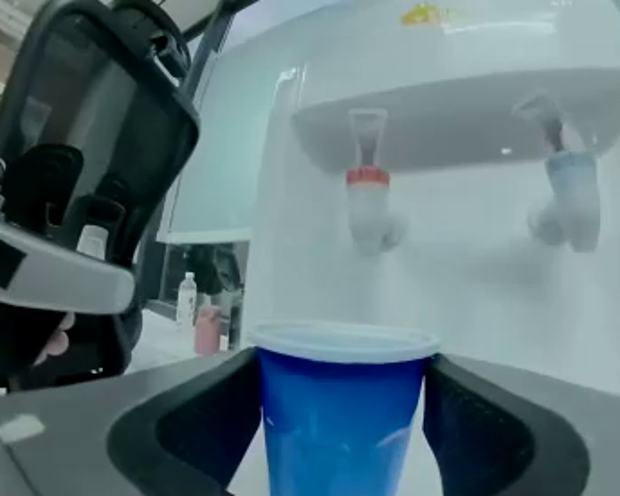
**Question:** how far away is the spot at (200, 58) from the camera in this shot
Answer in m. No need to be exact. Format: JSON
**Answer:** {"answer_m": 1.5}

**Question:** For this image, determine the depth of the spot at (204, 175). Answer in m. No need to be exact. Format: JSON
**Answer:** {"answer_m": 1.3}

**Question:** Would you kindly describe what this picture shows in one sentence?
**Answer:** A gripper holds a blue cup in front of a white water dispenser with one red-ringed and one blue-ringed tap, with a black mesh-backed chair and some bottles off to the left.

**Question:** Say the depth of the spot at (294, 0). Answer in m. No need to be exact. Format: JSON
**Answer:** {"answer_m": 1.2}

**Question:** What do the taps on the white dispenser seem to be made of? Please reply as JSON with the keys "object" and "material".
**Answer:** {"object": "taps", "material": "plastic"}

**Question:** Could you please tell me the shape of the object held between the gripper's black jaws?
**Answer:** It is round with sides that taper inward toward the bottom.

**Question:** Checking: how far is the spot at (217, 240) from my camera right now? Answer in m. No need to be exact. Format: JSON
**Answer:** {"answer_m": 1.2}

